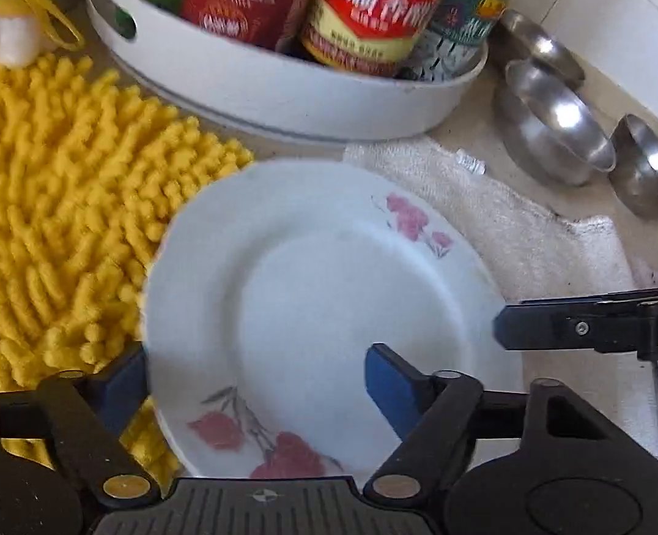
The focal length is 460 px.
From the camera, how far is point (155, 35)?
197mm

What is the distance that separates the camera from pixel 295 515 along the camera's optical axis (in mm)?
57

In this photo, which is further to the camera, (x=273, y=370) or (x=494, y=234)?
(x=494, y=234)

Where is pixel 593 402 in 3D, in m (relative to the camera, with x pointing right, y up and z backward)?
(0.161, -0.081, -0.232)

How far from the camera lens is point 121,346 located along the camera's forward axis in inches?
5.96

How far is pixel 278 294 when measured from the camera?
6.48 inches

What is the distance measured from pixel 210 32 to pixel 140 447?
17.9cm

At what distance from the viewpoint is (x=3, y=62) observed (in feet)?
0.57

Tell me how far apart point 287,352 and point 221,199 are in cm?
6.0

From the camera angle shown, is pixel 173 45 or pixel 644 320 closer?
pixel 644 320

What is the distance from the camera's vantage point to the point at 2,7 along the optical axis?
0.536ft

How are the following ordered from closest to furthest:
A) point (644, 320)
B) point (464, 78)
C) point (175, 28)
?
point (644, 320) → point (175, 28) → point (464, 78)

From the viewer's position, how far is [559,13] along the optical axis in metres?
0.43

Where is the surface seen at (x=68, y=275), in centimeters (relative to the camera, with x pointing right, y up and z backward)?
(-9.9, -0.4, -15.3)

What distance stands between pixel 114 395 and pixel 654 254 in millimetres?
473

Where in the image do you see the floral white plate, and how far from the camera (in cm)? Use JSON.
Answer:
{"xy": [321, 310], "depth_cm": 17.1}

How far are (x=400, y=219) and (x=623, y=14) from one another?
19.26 inches

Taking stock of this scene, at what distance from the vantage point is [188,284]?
0.486ft

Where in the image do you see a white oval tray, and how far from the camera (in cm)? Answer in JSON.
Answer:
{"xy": [296, 108], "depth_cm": 22.1}
